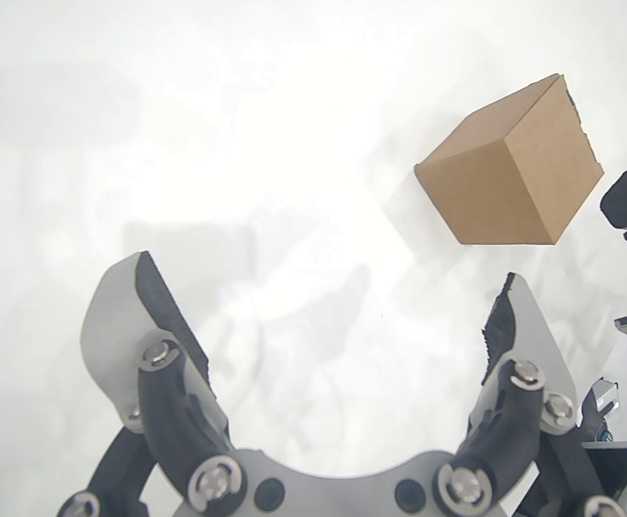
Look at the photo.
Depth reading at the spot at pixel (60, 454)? The distance from the camera to the spot at pixel (60, 454) is 17 centimetres.
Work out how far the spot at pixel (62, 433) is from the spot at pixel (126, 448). The segment joining the spot at pixel (62, 433) and the spot at pixel (126, 448) has a length of 14 centimetres.
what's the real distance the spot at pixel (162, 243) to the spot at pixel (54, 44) As the crow flies, the spot at pixel (162, 243) to the spot at pixel (54, 44) is 11 centimetres.
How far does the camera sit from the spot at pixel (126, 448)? In this image, the depth of the spot at pixel (126, 448) is roughly 8 centimetres.
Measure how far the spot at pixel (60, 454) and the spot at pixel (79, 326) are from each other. Straight-line distance, the spot at pixel (60, 454) to the spot at pixel (79, 326): 7 centimetres.
